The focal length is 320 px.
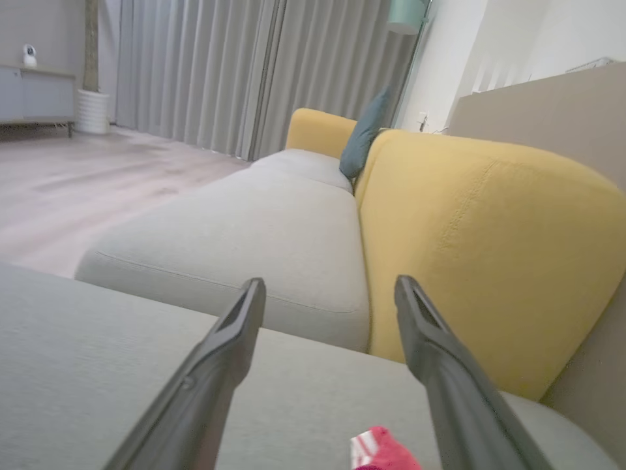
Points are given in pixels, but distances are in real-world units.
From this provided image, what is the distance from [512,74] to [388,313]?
1528mm

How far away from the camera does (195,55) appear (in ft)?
11.287

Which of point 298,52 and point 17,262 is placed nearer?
point 17,262

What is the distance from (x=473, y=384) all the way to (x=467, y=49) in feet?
6.237

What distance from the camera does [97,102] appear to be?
9.694 ft

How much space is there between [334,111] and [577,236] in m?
3.334

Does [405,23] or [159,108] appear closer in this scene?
[405,23]

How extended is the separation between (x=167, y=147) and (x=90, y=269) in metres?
3.023

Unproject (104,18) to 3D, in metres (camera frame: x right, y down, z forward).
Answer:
(-1.994, -2.070, 3.220)

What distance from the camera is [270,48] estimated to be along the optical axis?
3.366 m

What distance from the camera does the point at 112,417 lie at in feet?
0.816

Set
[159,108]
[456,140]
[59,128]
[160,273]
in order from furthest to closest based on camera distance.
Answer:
[159,108] → [59,128] → [456,140] → [160,273]

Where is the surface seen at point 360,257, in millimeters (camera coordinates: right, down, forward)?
(122, 59, 822)

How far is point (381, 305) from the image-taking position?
0.605 m

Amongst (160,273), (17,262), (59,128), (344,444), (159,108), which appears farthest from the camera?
(159,108)

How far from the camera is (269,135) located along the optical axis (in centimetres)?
361.5

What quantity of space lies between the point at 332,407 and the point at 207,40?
12.792 feet

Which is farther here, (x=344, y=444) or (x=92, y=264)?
(x=92, y=264)

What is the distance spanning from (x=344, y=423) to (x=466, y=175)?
0.373 meters

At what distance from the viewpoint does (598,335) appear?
18.43 inches

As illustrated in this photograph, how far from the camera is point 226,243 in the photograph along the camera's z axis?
2.165 feet

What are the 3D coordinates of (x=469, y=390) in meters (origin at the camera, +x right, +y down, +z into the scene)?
(0.032, 0.032, 0.062)

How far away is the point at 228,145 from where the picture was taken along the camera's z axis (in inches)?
144.67
